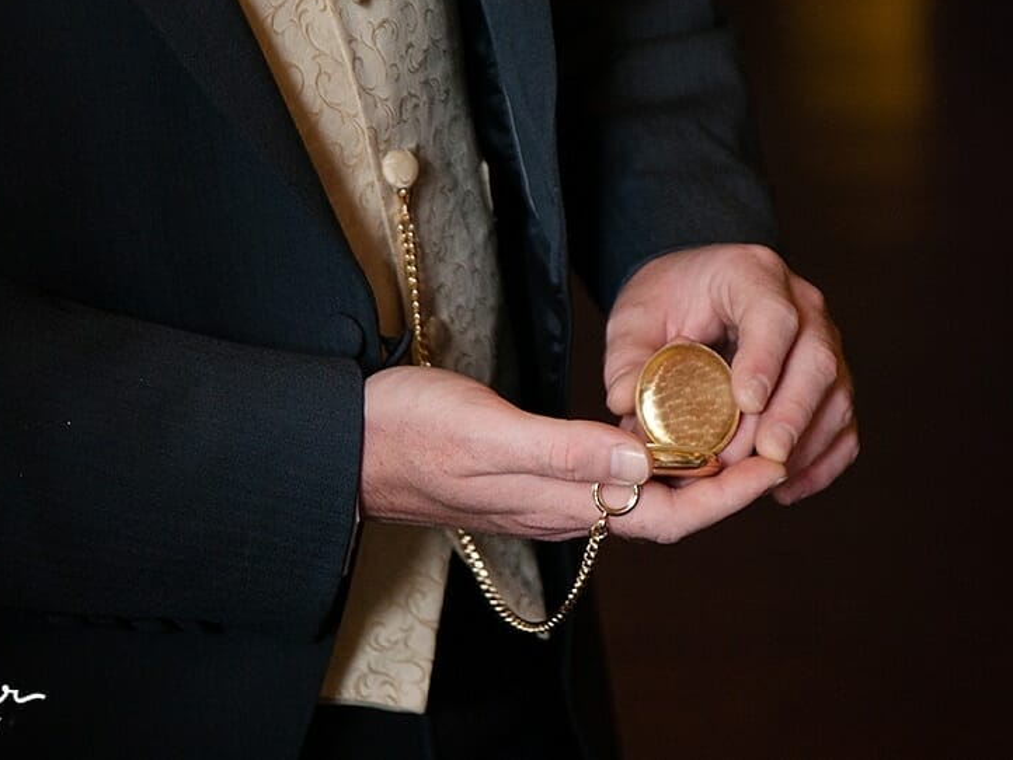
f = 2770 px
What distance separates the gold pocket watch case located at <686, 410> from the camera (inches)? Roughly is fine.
It's roughly 45 in from the lens.
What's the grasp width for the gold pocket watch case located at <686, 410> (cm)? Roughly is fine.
Probably around 4 cm.
